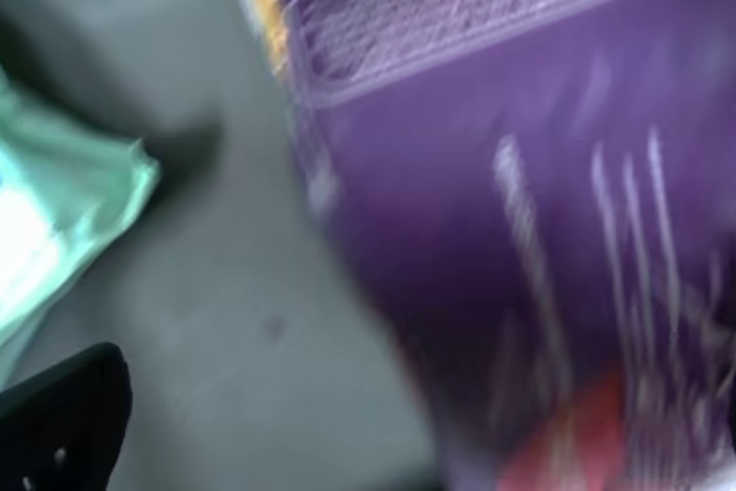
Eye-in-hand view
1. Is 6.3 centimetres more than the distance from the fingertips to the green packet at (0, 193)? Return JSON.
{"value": false}
